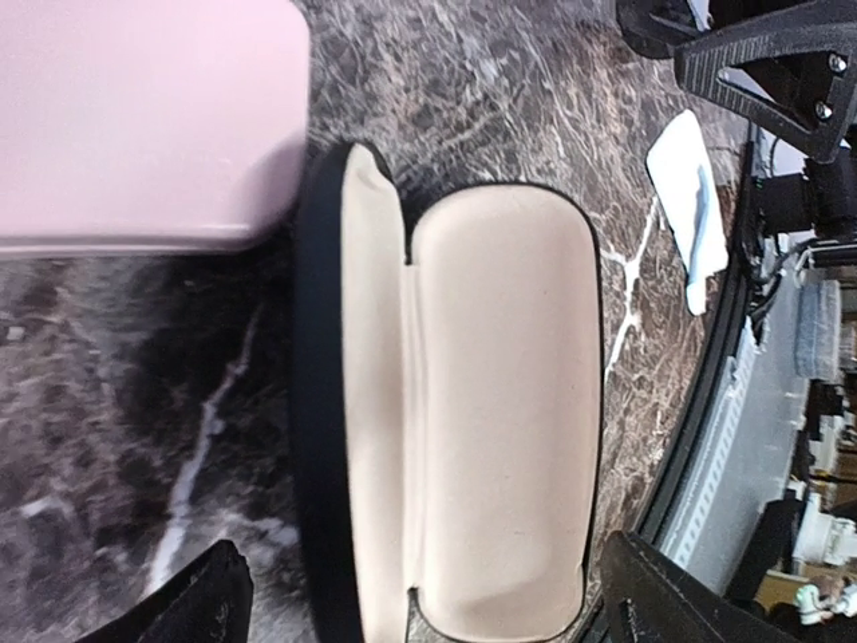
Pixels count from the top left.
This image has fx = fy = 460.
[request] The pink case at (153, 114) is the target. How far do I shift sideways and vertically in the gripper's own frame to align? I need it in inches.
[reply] The gripper should go 2.3 in left and 3.7 in up.
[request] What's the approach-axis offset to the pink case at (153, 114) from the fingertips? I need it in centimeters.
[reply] The pink case at (153, 114) is 2.7 cm ahead.
